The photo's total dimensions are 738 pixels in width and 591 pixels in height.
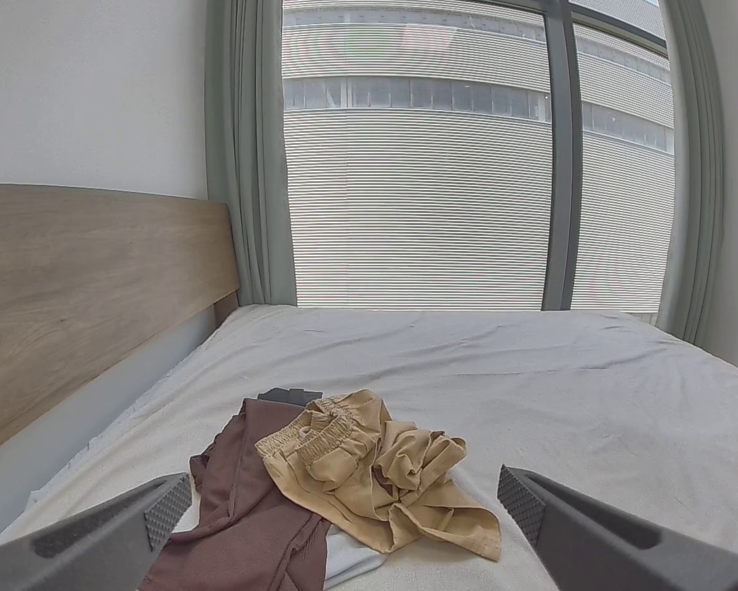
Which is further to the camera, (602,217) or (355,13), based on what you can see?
(602,217)

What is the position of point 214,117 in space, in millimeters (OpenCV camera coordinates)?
(-657, -788, 1251)

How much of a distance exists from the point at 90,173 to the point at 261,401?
661 mm

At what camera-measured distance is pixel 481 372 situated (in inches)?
33.94

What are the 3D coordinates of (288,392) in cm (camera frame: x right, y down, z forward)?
(-16.0, 19.4, 63.3)

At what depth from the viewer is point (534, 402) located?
706 mm

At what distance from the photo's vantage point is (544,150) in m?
1.56

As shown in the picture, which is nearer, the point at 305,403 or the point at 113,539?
the point at 113,539

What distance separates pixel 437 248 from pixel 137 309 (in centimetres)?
130.7

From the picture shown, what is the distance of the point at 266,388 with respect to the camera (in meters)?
0.73

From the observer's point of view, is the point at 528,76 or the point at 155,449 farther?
the point at 528,76

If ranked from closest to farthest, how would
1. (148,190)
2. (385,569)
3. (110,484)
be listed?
(385,569) → (110,484) → (148,190)

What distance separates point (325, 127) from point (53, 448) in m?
1.54

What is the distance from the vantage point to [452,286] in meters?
1.65

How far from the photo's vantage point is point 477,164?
1542 mm

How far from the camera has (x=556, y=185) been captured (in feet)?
5.14

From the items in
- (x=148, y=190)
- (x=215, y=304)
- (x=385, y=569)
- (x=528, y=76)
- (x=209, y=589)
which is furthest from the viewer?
(x=528, y=76)

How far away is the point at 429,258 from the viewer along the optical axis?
1.61 m

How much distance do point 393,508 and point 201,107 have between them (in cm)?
154.5

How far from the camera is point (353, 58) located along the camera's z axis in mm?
1391

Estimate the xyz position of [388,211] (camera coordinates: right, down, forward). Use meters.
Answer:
(0.095, -0.399, 1.550)

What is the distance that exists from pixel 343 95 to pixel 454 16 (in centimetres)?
73.0

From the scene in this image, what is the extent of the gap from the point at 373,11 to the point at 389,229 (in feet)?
3.66
